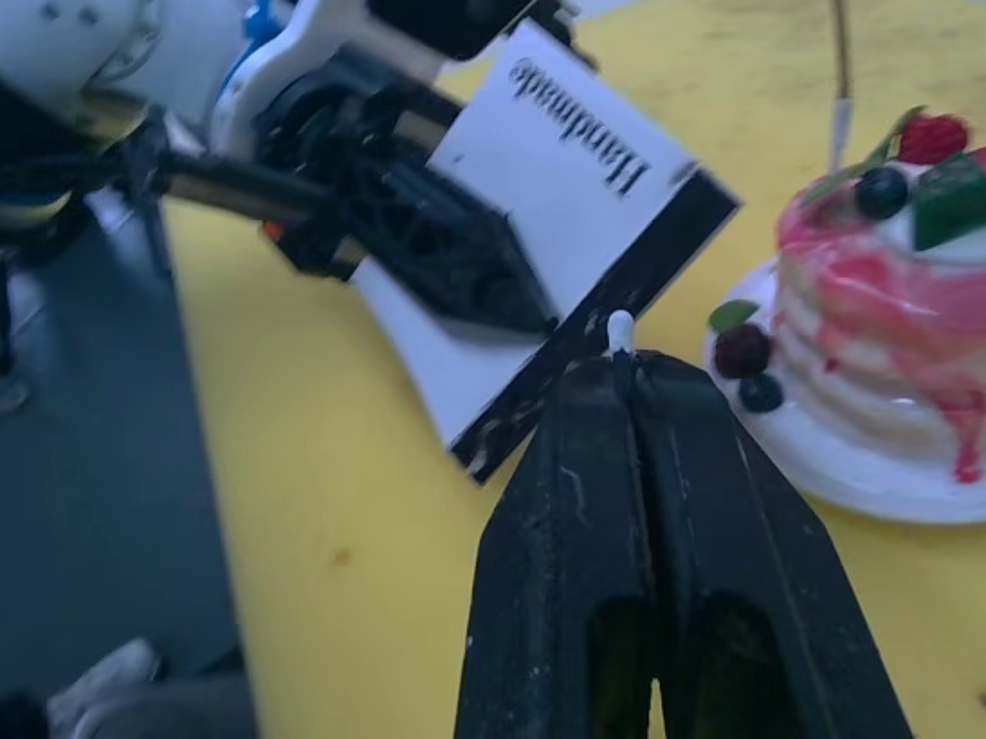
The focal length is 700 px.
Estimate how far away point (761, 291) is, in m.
0.26
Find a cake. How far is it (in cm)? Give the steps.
Pixel: (900, 355)
Edges: (904, 116), (918, 518)
Apparent span = sqrt((918 - 904)^2 + (518 - 116)^2) = 402 px
Real span: about 11.3 cm
Distance from the camera = focal length * real span / apparent span = 700 * 11.3 / 402 = 19.7 cm
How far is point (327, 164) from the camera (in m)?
0.19
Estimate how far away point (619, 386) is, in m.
0.08
